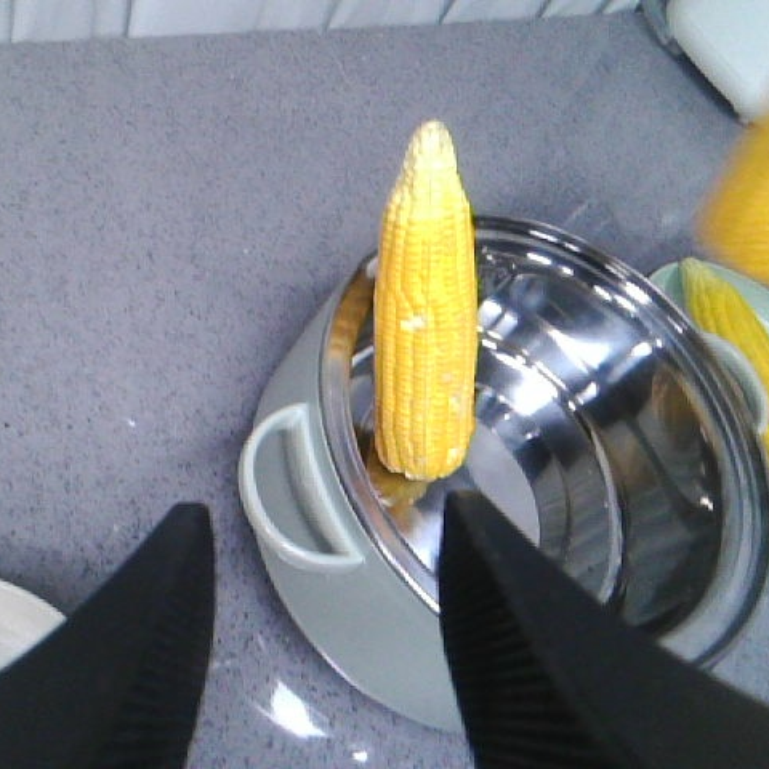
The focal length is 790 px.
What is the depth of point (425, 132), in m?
0.322
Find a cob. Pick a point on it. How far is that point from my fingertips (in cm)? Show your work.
Where the fingertips would meet: at (327, 550), depth ≈ 12.0 cm
Cob: at (425, 295), depth ≈ 34.4 cm
Forward = object depth - fingertip depth = 34.4 - 12.0 = 22.4 cm
Right of the fingertips ≈ 4.3 cm
Down from the fingertips ≈ -5.5 cm
Distance = √(forward² + right² + down²) = √(22.4² + 4.3² + (-5.5)²) = 23.5 cm
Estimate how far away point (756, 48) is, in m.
0.776
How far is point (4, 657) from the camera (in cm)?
35.8
